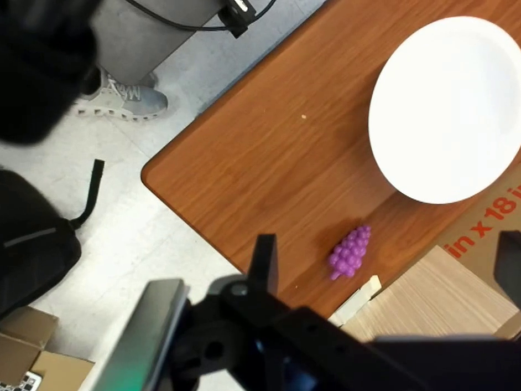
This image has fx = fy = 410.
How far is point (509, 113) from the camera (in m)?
0.529
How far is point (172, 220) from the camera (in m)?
1.199
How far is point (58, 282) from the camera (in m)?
1.073
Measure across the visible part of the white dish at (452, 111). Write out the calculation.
Real size ≈ 21.6 cm
Opposite edges: (407, 196), (493, 24)
Size in the image = √((493 − 407)² + (196 − 24)²) = 192 px
